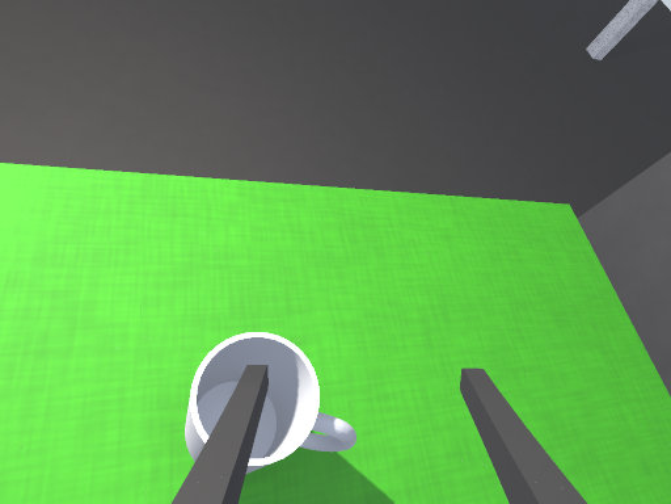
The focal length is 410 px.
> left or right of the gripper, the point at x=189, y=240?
left
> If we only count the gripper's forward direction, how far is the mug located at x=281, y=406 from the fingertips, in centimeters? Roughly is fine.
12 centimeters
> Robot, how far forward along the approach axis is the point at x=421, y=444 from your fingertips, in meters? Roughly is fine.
0.15 meters
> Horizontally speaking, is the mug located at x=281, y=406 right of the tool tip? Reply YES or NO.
NO
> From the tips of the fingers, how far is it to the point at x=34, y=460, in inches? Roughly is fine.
9 inches
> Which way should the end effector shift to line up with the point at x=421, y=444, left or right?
right
